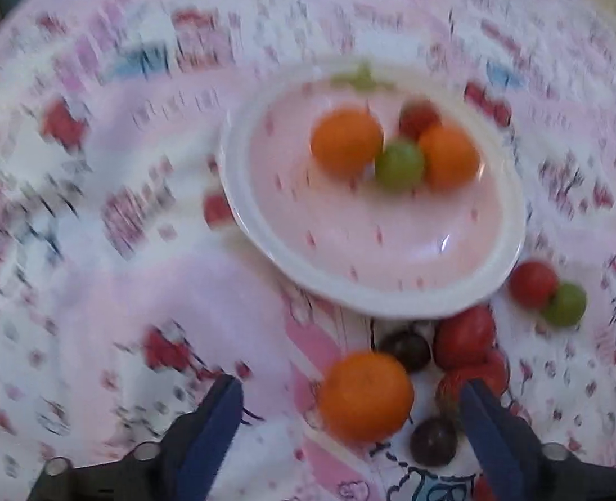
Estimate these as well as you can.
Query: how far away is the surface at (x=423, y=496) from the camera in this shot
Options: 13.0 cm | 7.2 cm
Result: 13.0 cm
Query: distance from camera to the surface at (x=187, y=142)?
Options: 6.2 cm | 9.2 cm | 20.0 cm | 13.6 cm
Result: 20.0 cm
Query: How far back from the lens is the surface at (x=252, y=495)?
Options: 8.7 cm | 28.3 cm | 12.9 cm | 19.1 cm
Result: 12.9 cm
